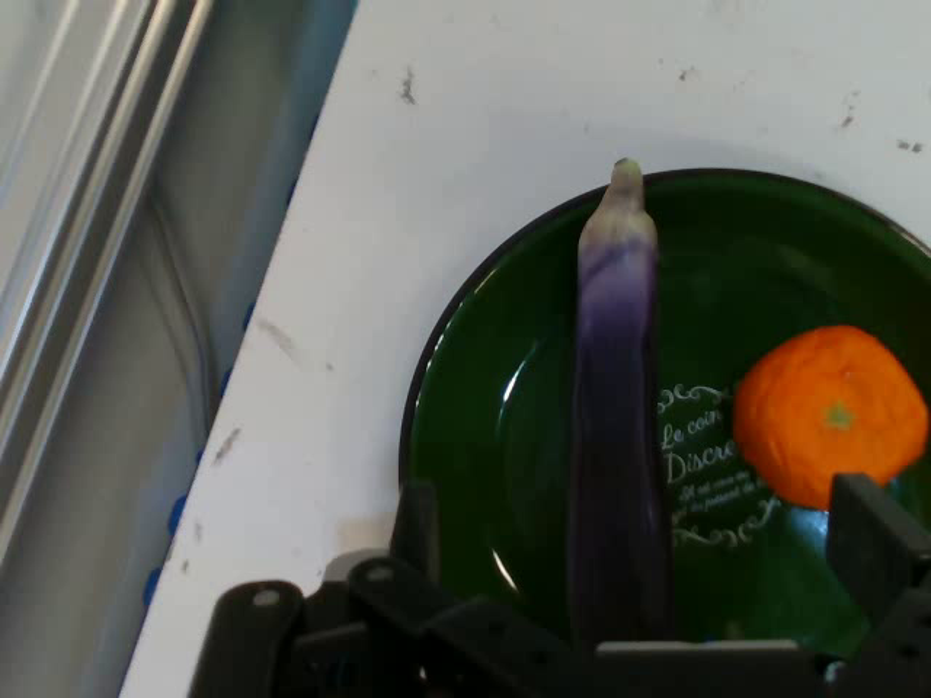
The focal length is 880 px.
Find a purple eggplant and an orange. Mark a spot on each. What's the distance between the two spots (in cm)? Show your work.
Purple eggplant: at (618, 551), depth ≈ 31.1 cm
Orange: at (829, 406), depth ≈ 29.6 cm
Gap across the image ≈ 8.5 cm
Depth gap = 31.1 - 29.6 = 1.5 cm
Straight-line distance = sqrt(gap across the image^2 + depth gap^2) = sqrt(8.5^2 + 1.5^2) = 8.6 cm
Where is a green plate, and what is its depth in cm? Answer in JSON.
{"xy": [771, 258], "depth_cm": 35.0}
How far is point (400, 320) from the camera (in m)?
0.395
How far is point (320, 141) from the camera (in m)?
0.424
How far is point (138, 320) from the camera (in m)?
0.662
